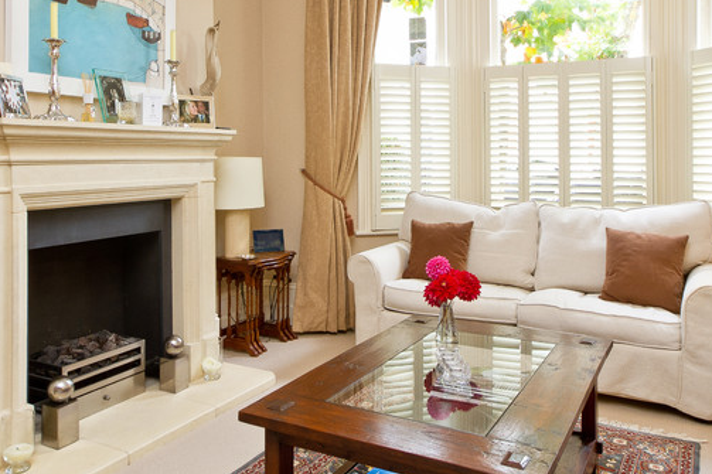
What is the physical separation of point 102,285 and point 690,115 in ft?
11.5

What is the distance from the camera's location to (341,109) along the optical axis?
4.50m

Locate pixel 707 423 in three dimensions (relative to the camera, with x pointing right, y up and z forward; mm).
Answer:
(1595, -829, 3205)

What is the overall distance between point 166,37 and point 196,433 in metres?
1.93

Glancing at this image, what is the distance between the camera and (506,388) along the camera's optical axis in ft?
7.31

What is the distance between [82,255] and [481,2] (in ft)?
10.3

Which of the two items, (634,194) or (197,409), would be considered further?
(634,194)

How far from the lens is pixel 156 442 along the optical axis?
113 inches

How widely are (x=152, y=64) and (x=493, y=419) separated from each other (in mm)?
2368

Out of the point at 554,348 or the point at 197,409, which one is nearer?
the point at 554,348

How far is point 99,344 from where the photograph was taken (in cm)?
323

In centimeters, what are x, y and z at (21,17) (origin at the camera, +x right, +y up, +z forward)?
(-137, 90, 262)

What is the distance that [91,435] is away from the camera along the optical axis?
2911 millimetres

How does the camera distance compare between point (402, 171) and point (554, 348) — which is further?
point (402, 171)

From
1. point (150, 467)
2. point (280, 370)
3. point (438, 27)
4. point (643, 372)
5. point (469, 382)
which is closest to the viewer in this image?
point (469, 382)

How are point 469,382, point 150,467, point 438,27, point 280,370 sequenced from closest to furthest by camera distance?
1. point 469,382
2. point 150,467
3. point 280,370
4. point 438,27

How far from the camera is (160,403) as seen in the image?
3252 millimetres

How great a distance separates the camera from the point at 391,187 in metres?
4.73

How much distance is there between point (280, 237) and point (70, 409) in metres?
1.92

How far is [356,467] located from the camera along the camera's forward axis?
2.33m

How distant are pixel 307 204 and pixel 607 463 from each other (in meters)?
2.50

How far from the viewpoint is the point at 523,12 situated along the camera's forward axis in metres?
4.55

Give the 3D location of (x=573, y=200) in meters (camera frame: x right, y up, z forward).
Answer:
(1.43, 0.26, 4.41)
